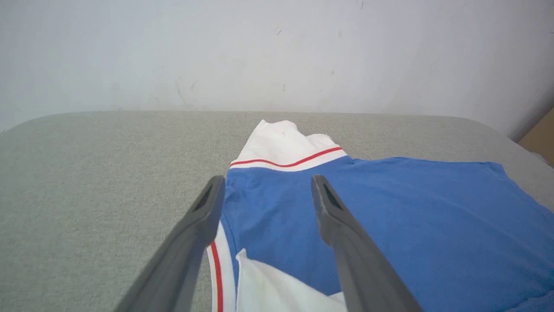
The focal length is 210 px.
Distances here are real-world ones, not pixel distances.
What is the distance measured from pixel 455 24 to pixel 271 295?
73.9 centimetres

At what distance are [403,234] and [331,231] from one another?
0.21 metres

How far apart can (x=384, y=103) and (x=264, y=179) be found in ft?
1.82

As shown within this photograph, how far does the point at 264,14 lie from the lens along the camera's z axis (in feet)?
1.46

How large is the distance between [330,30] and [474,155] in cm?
40.2

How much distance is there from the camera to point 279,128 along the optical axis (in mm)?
352

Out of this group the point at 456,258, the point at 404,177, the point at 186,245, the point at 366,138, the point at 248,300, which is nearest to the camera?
the point at 186,245

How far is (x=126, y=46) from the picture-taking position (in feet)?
1.47

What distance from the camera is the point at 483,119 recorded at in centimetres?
75.6

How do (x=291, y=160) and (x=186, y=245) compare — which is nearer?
(x=186, y=245)

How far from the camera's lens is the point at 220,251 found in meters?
0.20

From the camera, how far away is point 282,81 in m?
0.56

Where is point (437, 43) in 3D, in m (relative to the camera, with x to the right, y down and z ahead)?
(0.429, -0.326, 0.540)

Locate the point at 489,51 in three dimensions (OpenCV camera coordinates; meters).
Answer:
(0.617, -0.332, 0.571)

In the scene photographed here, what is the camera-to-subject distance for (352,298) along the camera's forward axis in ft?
0.20

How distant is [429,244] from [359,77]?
1.578ft

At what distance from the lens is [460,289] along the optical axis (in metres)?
0.21

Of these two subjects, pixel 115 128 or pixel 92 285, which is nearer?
pixel 92 285

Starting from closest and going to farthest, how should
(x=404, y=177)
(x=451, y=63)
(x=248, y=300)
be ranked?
(x=248, y=300), (x=404, y=177), (x=451, y=63)

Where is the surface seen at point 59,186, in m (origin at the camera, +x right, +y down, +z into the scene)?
(-0.260, 0.024, 0.244)

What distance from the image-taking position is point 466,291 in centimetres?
20.5

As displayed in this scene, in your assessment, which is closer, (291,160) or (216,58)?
(291,160)

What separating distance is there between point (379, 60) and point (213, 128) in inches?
18.72
